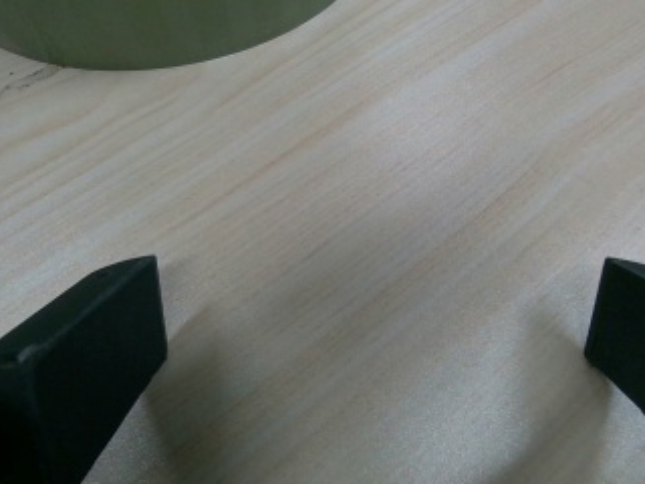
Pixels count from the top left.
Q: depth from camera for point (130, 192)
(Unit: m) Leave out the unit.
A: 0.119
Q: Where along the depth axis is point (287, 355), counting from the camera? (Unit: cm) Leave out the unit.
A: 9.8
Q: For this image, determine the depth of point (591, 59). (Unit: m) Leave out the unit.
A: 0.136
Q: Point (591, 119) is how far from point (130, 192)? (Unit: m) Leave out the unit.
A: 0.132
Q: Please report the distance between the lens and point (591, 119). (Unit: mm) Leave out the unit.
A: 125
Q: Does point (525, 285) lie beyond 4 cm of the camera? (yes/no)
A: yes
